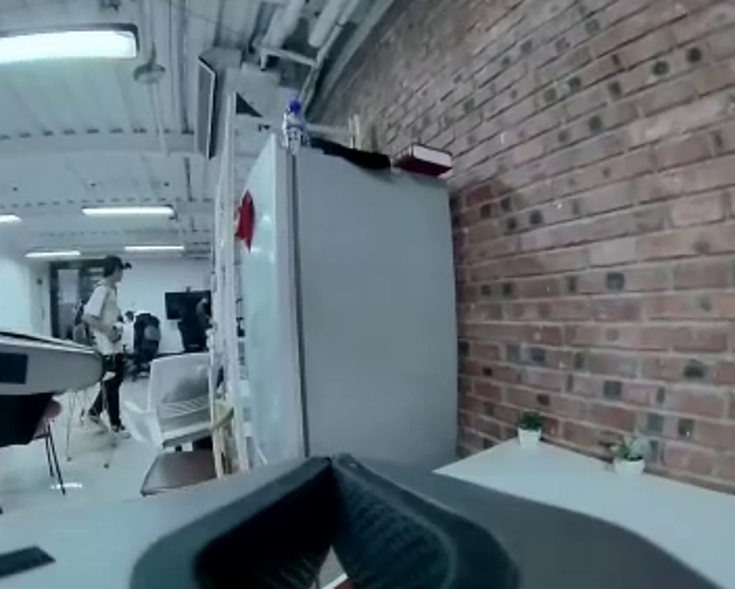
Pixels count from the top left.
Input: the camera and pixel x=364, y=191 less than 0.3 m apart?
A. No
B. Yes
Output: A
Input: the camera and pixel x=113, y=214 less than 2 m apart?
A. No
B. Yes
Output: A
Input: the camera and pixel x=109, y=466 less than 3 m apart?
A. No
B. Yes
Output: B
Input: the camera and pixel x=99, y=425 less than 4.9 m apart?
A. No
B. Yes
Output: B
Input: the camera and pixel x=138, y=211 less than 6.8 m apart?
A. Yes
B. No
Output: A
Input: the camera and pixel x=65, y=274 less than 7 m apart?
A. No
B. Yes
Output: B
